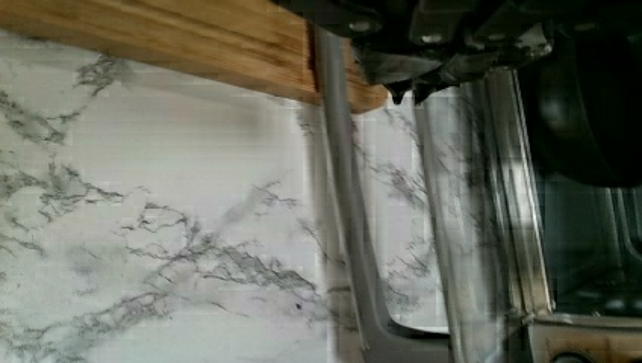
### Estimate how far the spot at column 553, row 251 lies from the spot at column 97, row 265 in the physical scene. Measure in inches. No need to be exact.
15 inches

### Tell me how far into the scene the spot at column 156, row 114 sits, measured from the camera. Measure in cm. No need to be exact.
25 centimetres

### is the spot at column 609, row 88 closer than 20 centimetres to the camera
No

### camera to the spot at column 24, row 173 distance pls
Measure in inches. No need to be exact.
8 inches

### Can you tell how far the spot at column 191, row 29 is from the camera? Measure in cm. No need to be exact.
25 centimetres

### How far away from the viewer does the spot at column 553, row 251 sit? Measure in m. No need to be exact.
0.44 metres

